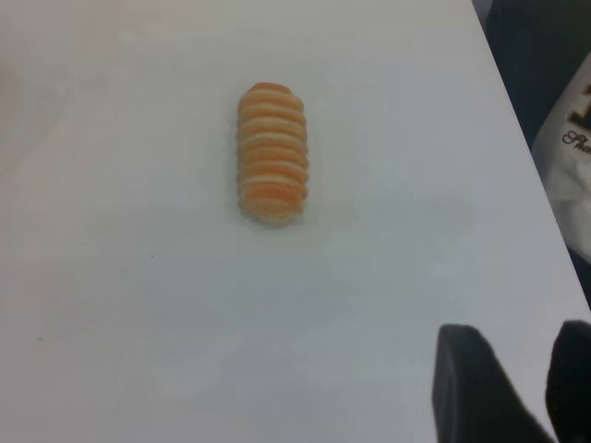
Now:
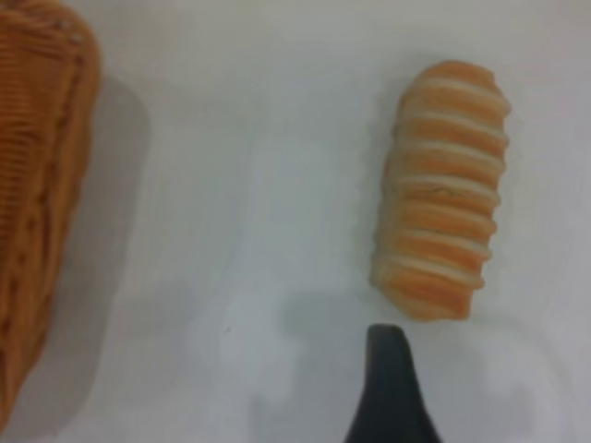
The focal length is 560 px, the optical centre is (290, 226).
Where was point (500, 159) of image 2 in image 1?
[299, 122]
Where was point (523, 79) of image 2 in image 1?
[314, 94]
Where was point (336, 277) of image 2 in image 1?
[220, 214]
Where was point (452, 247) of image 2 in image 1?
[278, 165]
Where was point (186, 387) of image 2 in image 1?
[129, 293]
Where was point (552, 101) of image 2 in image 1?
[335, 102]
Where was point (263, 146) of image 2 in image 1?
[160, 153]
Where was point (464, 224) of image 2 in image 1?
[283, 153]
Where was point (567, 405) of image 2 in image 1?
[383, 256]
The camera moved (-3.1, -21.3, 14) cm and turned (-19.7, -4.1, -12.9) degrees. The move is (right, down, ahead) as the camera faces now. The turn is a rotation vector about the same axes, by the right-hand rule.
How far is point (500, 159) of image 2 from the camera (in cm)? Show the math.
In image 1: (299, 122)
Lens distortion: small
Corrected for the turn = (299, 122) rotated by (19.7, 4.1, 12.9) degrees = (393, -89)
Disparity in y = -89 - 159 = -248 px
Pixels from centre = -89 - 226 = -315 px
Depth = (focal length × move down - pixels from centre × move ahead) / disparity = (560 × (-21.3) - (-315) × 14) / (-248) = (-11928 - (-4410)) / (-248) = -7518 / (-248) = 30.3 cm
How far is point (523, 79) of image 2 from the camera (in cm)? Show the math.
In image 1: (314, 94)
Lens distortion: small
Corrected for the turn = (314, 94) rotated by (19.7, 4.1, 12.9) degrees = (419, -122)
Disparity in y = -122 - 79 = -201 px
Pixels from centre = -122 - 226 = -348 px
Depth = (focal length × move down - pixels from centre × move ahead) / disparity = (560 × (-21.3) - (-348) × 14) / (-201) = (-11928 - (-4872)) / (-201) = -7056 / (-201) = 35.1 cm
